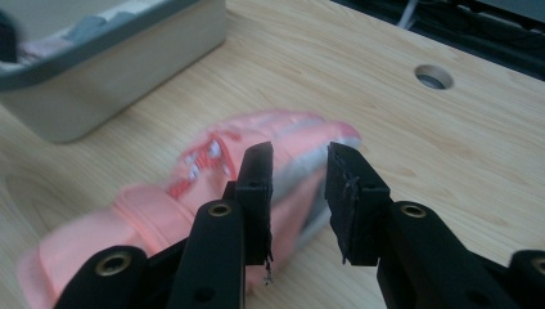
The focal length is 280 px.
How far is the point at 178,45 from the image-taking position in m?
0.30

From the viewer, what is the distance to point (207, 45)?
0.35 meters

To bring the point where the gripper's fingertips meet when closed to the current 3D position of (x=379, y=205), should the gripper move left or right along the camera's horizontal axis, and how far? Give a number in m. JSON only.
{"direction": "right", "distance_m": 0.020}

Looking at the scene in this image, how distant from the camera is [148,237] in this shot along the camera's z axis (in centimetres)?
13.2

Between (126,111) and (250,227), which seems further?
(126,111)

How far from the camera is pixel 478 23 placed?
1.60 m

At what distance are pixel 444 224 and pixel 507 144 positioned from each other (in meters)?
0.32

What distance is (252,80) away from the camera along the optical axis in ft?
1.10

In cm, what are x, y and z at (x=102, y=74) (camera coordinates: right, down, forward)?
(-15.1, -7.1, 24.7)

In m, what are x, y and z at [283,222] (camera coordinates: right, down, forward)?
(0.007, 0.041, 0.169)

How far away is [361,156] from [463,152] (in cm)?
26.1

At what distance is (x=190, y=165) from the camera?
0.569 feet

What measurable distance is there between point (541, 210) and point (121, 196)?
35.0 cm

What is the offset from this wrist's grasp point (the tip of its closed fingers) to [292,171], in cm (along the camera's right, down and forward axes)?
(0.3, 0.4, 5.3)

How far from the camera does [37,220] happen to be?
0.23m

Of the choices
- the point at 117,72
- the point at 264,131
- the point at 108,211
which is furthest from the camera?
the point at 117,72

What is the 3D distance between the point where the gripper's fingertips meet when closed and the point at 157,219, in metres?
0.08

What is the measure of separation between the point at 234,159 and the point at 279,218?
0.04 meters

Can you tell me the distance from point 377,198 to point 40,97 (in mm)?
261

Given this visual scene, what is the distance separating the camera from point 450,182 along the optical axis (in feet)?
0.88

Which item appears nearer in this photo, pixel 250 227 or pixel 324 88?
pixel 250 227

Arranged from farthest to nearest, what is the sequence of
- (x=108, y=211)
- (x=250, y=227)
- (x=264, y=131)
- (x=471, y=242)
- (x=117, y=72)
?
(x=117, y=72) > (x=471, y=242) > (x=264, y=131) > (x=108, y=211) > (x=250, y=227)

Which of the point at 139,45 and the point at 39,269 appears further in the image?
the point at 139,45

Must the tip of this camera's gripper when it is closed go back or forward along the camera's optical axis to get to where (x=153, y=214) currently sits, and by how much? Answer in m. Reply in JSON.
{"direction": "forward", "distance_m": 0.031}

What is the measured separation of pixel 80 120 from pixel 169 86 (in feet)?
0.32

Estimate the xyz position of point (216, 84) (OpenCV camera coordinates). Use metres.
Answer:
(-0.065, -0.082, 0.328)

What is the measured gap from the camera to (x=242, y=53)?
365 millimetres
